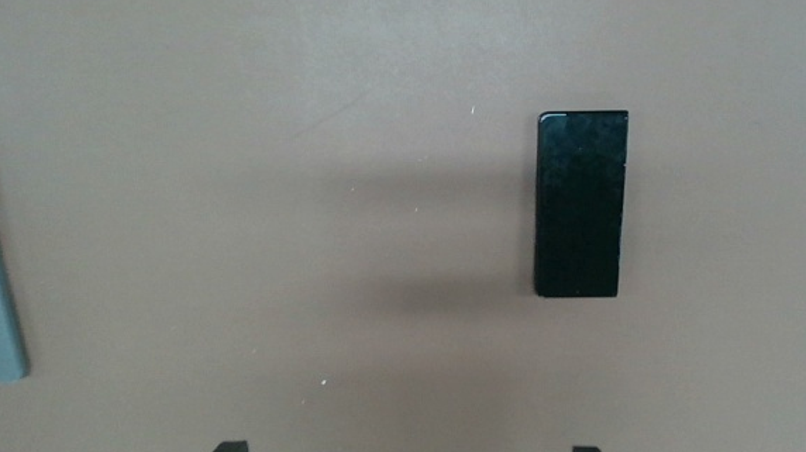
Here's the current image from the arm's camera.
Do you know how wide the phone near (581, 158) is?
7.0 centimetres
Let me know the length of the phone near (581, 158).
15.4 centimetres
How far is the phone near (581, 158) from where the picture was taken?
44.0 centimetres
